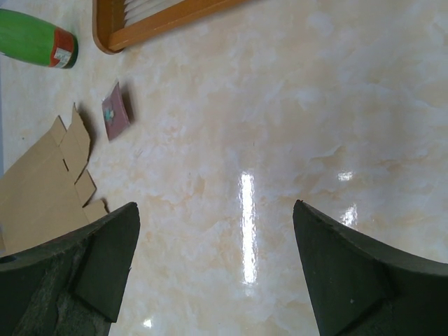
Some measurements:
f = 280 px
Please estimate the fingertips' distance from the green bottle @ (30, 40). I need it in millimetres.

~426 millimetres

